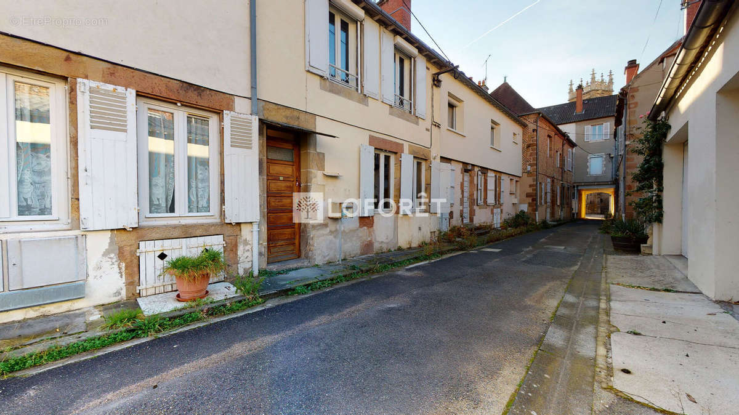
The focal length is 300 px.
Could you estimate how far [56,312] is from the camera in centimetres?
343

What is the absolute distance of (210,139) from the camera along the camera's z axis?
4738 mm

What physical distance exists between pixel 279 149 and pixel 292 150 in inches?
11.9

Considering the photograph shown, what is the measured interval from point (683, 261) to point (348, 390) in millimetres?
7428

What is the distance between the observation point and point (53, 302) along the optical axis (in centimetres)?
340

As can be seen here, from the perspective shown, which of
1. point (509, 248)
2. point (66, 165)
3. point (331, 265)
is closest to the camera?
point (66, 165)

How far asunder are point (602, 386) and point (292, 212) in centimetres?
538

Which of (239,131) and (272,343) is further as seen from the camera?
(239,131)

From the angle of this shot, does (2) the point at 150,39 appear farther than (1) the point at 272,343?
Yes

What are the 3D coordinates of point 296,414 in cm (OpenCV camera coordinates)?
(-48, 136, 196)

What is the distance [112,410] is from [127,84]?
378cm

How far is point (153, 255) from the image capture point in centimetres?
408

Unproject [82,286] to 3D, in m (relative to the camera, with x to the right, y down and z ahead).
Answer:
(-3.42, 0.94, 3.54)

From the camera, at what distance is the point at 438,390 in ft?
7.27

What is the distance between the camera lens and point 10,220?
3260mm

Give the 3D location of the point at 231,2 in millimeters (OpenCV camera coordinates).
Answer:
(-2200, -3282, 4754)

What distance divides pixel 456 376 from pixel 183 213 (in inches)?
167

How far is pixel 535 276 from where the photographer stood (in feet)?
18.9

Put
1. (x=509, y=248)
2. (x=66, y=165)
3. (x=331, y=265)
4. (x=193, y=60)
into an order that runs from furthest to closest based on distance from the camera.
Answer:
(x=509, y=248) > (x=331, y=265) > (x=193, y=60) > (x=66, y=165)

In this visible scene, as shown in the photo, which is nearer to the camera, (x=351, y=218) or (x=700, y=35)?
(x=700, y=35)

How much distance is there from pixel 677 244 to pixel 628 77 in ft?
53.6

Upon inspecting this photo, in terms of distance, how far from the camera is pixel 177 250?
4.26 meters

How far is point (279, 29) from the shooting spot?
5.39m
